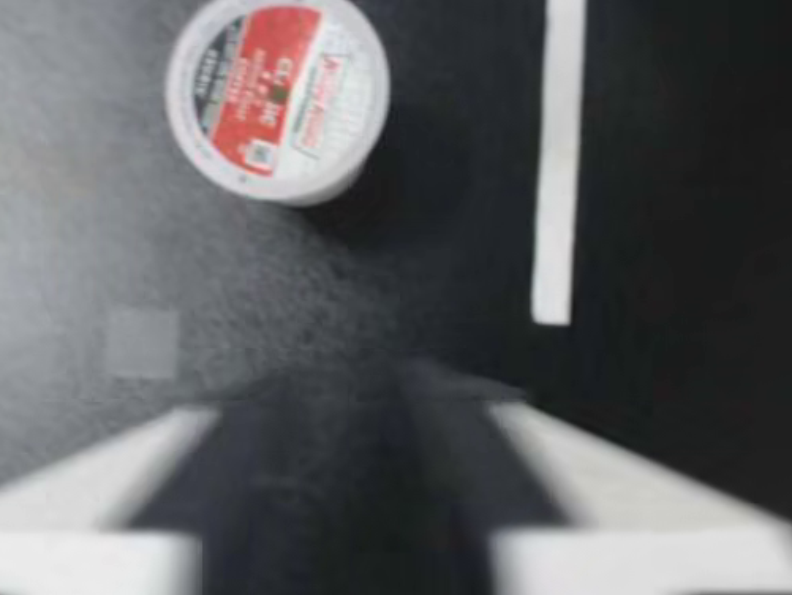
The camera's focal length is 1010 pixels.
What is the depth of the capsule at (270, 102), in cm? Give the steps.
Physical span ≈ 5.0 cm
Edge pixels: (166, 102), (388, 102)
Span in pixels = 388 - 166 = 222 px
Depth = focal length × physical span / span in pixels = 1010 × 5.0 / 222 = 22.7 cm
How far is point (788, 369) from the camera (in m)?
0.250
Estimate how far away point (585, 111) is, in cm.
25.5
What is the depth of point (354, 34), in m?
0.224
